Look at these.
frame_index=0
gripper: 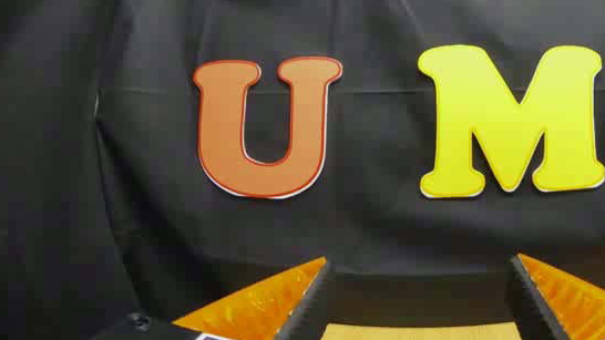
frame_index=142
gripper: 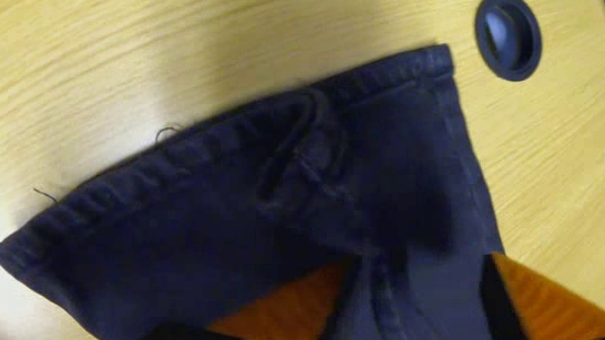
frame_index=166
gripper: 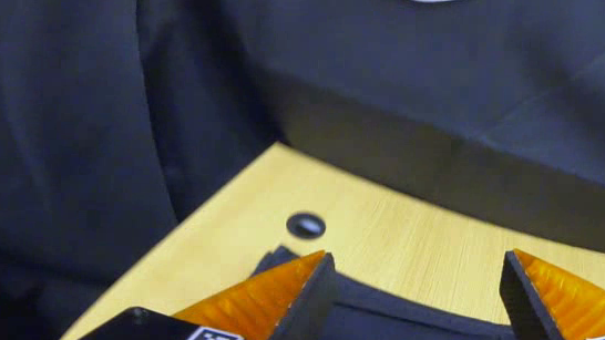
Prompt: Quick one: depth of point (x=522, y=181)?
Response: ~409 mm

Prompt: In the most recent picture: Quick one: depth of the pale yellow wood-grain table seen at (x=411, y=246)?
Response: ~477 mm

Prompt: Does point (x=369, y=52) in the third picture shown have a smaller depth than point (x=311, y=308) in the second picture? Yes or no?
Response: no

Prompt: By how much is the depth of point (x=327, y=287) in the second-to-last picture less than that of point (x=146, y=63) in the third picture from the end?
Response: 679 mm

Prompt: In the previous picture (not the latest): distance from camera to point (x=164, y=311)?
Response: ~150 mm

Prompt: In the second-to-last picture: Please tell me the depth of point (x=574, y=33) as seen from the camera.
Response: ~207 mm

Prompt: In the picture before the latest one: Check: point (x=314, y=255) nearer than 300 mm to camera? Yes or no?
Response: yes

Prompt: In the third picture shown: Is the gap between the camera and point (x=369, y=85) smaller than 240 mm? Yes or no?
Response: no

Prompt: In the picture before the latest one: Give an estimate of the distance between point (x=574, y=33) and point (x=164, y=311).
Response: ~359 mm

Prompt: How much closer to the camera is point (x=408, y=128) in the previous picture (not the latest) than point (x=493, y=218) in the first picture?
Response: 417 mm

